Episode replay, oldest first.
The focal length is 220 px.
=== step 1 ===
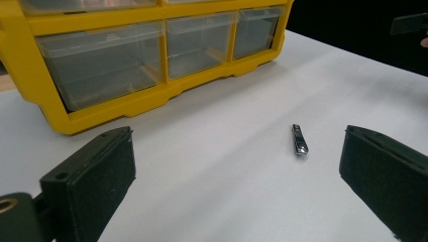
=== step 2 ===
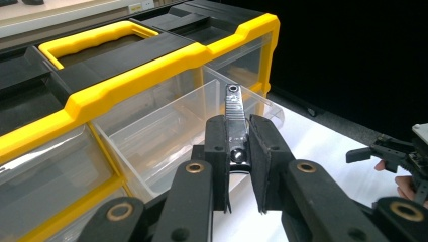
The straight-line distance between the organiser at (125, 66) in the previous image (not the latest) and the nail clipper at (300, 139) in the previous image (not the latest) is 21.8 centimeters.
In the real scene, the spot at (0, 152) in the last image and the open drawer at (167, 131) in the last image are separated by 11.4 centimeters, point to point.
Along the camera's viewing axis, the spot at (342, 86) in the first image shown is 38.8 centimeters out.
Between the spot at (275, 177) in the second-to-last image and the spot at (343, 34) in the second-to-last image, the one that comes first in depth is the spot at (275, 177) in the second-to-last image.
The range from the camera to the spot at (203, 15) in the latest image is 29.5 centimeters.
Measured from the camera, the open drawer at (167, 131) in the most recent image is 20.6 centimeters away.
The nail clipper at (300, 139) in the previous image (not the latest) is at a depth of 25.7 centimeters.
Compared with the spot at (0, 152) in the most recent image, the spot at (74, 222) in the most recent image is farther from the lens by 7.1 centimeters.
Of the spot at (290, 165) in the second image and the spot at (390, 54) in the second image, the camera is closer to the spot at (290, 165) in the second image.
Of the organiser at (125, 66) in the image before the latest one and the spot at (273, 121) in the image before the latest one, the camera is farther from the spot at (273, 121) in the image before the latest one.
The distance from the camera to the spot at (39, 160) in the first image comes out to 21.2 centimeters.
